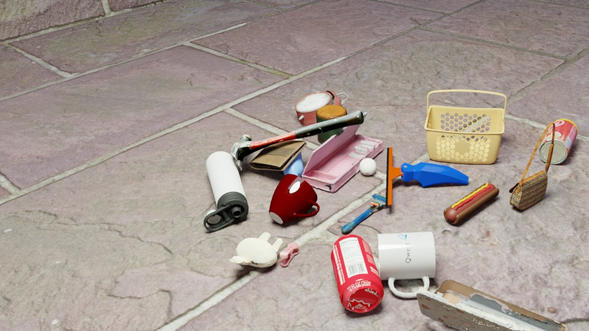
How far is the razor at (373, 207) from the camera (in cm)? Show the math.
Edges: (341, 229), (384, 196)
True size across the line of sight ≈ 11.5 cm
Apparent size = √((384 - 341)² + (229 - 196)²) = 54 px
Focal length ≈ 540 px
Depth = focal length × true size / apparent size = 540 × 11.5 / 54 = 115.0 cm
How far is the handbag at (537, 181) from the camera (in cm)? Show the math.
Edges: (554, 125), (509, 202)
True size across the line of sight ≈ 18.1 cm
Apparent size = √((554 - 509)² + (202 - 125)²) = 89 px
Depth = focal length × true size / apparent size = 540 × 18.1 / 89 = 109.8 cm
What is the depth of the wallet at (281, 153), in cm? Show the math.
Edges: (249, 162), (305, 145)
True size across the line of sight ≈ 13.7 cm
Apparent size = √((305 - 249)² + (162 - 145)²) = 59 px
Depth = focal length × true size / apparent size = 540 × 13.7 / 59 = 125.4 cm
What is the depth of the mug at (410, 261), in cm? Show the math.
Edges: (406, 232), (406, 298)
True size across the line of sight ≈ 11.7 cm
Apparent size = 298 - 232 = 66 px
Depth = focal length × true size / apparent size = 540 × 11.7 / 66 = 95.7 cm
